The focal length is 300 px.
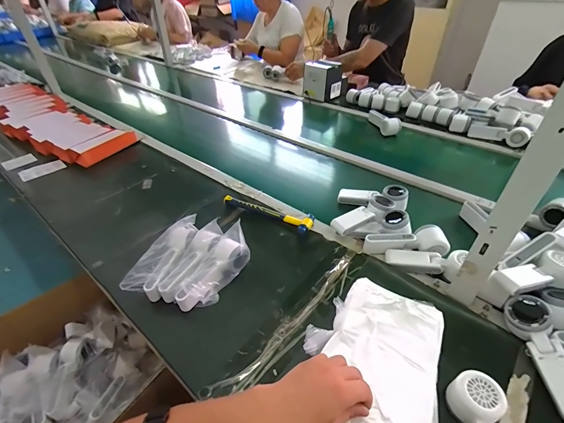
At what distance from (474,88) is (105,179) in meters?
2.465

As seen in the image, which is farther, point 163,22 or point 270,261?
point 163,22

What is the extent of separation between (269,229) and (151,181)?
1.410ft

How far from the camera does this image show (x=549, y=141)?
35.3 centimetres

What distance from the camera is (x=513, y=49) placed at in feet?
6.461

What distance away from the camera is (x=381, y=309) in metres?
0.486

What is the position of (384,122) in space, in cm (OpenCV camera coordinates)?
(37.1, -32.7, 110.6)

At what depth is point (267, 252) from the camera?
26.31 inches

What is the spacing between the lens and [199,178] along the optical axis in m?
0.901

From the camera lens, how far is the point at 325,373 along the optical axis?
0.346 m

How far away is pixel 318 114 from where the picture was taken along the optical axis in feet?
4.618

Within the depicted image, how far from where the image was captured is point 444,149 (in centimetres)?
117.3

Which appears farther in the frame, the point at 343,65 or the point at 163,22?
the point at 163,22

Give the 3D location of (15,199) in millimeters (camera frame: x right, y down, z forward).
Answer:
(-1942, -84, 2104)

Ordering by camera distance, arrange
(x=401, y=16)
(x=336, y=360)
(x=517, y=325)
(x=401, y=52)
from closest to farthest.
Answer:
(x=336, y=360), (x=517, y=325), (x=401, y=16), (x=401, y=52)

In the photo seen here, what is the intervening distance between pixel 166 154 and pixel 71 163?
30.6 cm

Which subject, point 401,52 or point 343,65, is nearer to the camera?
point 343,65

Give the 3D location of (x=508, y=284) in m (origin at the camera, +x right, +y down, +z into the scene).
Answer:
(0.368, 0.119, 0.498)

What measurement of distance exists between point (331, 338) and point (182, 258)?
315 mm

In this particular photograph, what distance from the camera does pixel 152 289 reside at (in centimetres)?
54.5

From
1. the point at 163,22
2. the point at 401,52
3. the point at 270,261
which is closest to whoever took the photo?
the point at 270,261

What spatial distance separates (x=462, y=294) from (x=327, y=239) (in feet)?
0.898

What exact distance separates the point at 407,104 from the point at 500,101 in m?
0.306
